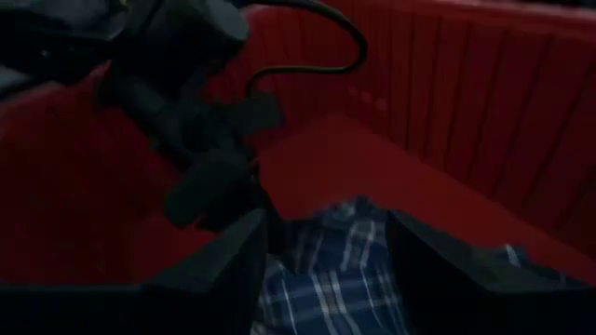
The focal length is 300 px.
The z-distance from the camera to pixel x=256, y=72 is three hundred seventy-two millimetres.
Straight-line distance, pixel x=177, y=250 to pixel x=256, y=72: two hundred thirty-six millimetres.
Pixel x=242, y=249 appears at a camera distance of seventy-four millimetres.
